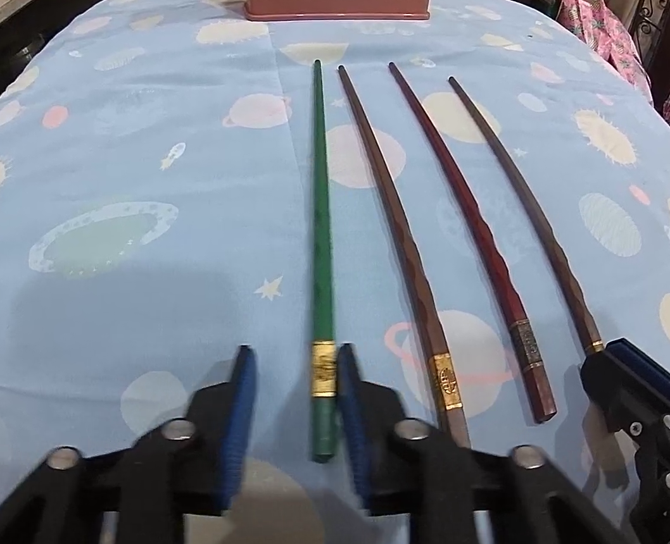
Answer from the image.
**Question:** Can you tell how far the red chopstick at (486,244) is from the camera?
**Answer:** 6.4 in

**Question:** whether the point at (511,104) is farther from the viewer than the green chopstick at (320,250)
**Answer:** Yes

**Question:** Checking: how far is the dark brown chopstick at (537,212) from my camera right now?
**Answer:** 7.1 in

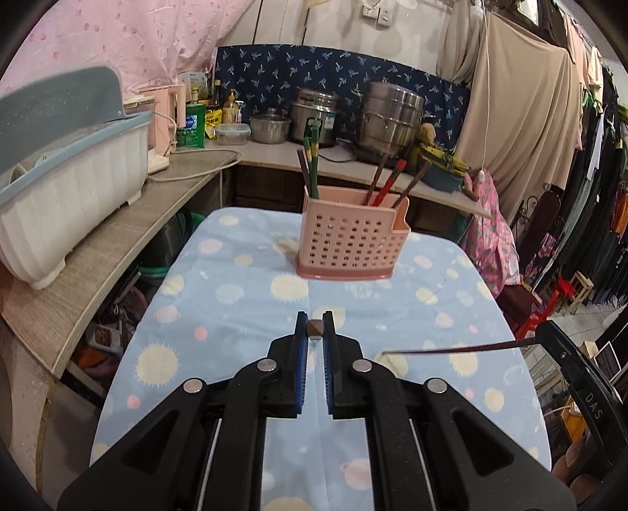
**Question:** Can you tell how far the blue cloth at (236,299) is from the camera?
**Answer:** 14.0 in

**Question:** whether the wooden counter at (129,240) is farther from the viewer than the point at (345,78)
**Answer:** No

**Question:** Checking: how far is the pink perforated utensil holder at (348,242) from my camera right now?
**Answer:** 15.0 in

